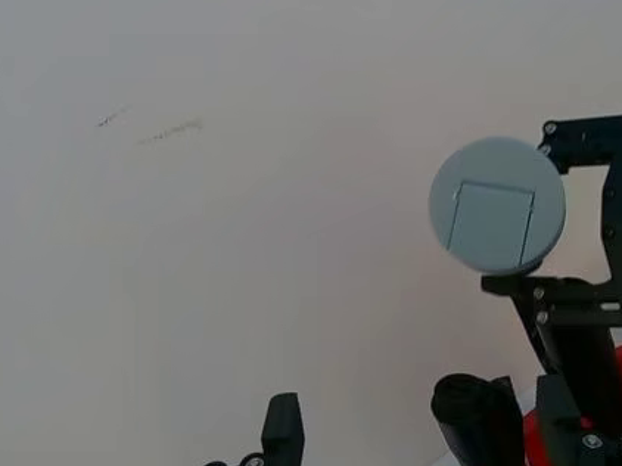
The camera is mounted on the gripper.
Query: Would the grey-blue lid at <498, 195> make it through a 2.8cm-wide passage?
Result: No.
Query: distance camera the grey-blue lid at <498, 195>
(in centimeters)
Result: 21.3cm.
